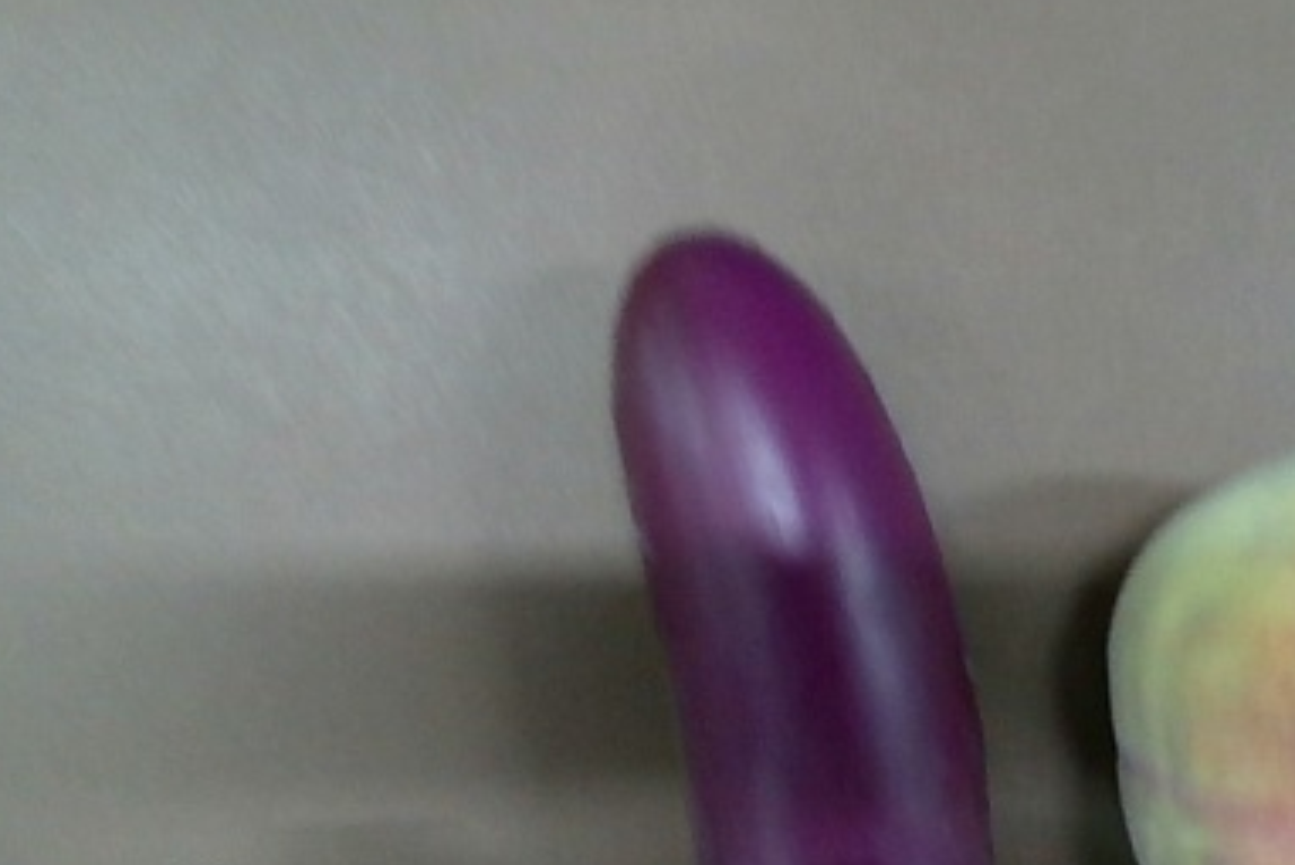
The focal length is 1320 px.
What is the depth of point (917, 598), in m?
0.169
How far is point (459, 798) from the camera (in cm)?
19.3
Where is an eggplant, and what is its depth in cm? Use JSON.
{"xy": [798, 581], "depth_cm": 16.2}
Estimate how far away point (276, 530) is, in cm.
19.1
